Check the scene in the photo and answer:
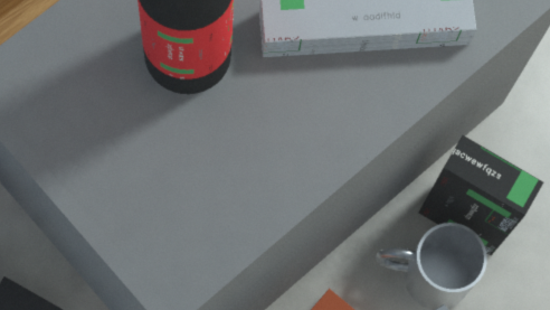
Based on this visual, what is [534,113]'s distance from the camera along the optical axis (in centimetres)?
161.6

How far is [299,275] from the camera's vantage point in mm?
1521

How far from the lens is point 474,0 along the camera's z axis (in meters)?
1.30

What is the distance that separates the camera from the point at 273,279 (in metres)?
1.40

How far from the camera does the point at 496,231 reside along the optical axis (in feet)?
4.87

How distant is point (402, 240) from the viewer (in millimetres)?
1568

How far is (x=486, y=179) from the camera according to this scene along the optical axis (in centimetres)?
140.7

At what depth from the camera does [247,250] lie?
4.025ft

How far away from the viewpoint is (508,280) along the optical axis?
5.120 ft

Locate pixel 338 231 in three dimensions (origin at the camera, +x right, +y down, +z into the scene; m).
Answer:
(0.064, 0.076, 1.463)
